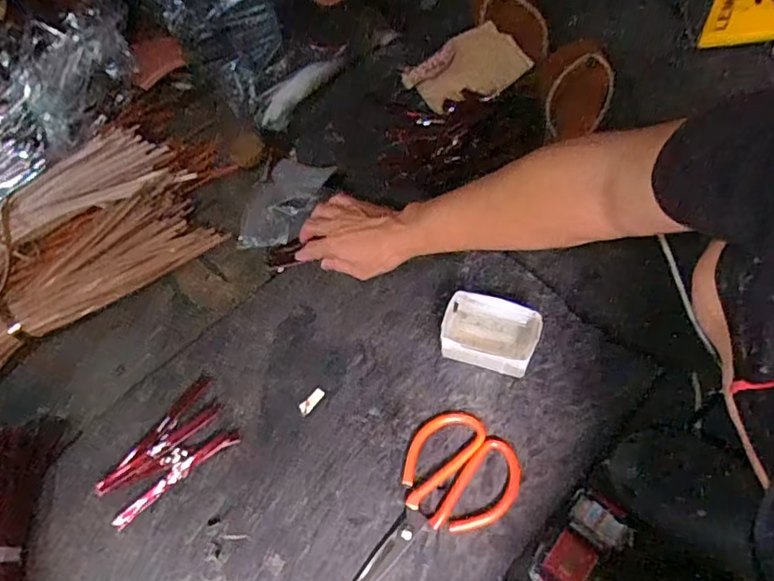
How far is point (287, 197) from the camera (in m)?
0.776
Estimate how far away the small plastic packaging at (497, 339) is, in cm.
62.5
